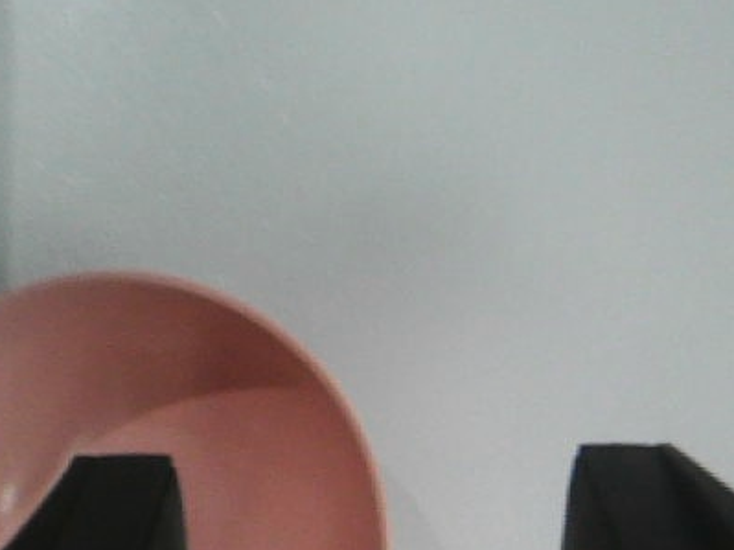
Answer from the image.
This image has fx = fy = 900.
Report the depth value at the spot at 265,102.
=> 0.279 meters
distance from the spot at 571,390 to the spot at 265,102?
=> 0.128 meters
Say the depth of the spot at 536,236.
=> 0.279 meters
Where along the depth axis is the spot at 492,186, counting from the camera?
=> 0.280 meters
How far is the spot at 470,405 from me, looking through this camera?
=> 0.273 meters
